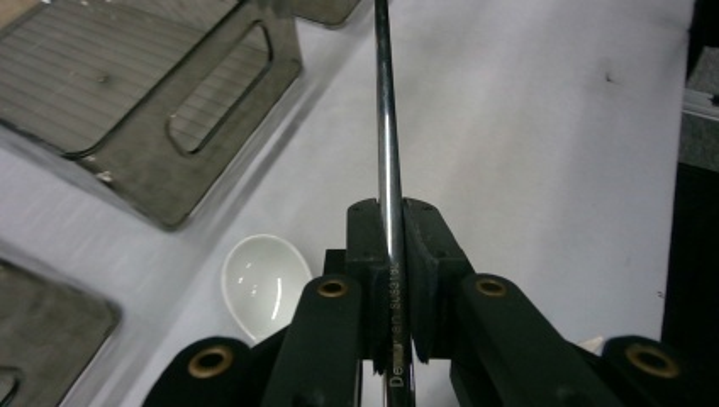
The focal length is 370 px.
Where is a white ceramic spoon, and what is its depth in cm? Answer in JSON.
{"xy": [261, 284], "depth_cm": 19.2}
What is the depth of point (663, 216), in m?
0.200
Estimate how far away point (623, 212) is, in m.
0.202
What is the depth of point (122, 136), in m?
0.151
